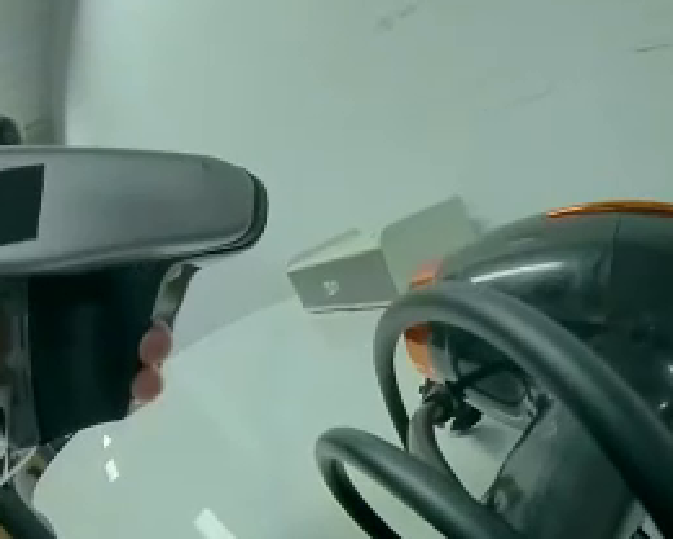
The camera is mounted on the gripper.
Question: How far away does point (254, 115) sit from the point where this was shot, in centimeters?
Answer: Around 78.4 centimeters.

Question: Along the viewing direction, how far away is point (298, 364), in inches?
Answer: I'd say 18.3 inches.

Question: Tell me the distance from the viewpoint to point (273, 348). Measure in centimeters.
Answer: 57.5 centimeters, roughly.

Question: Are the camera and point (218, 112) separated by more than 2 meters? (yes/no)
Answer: no

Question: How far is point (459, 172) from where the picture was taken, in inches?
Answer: Depth: 18.9 inches.

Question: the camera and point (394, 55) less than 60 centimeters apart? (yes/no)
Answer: yes

